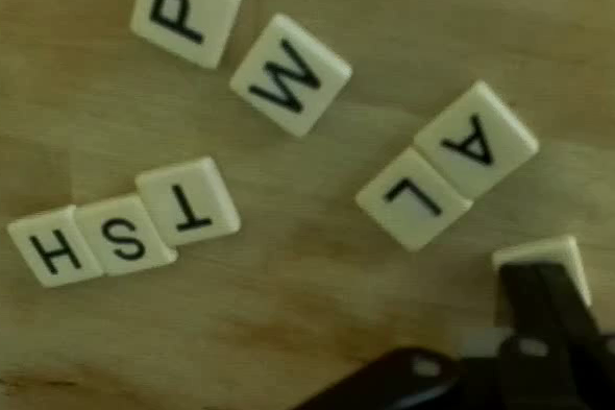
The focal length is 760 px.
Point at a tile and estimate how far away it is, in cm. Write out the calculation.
Pixel: (289, 80)
Edge pixels: (252, 48), (329, 106)
Span in the image = sqrt((329 - 252)**2 + (106 - 48)**2) = 96 px
Real span ~ 1.9 cm
Distance from the camera = focal length * real span / span in the image = 760 * 1.9 / 96 = 15.0 cm
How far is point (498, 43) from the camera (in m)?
0.15
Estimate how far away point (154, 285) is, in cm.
19.2
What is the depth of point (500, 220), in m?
0.17
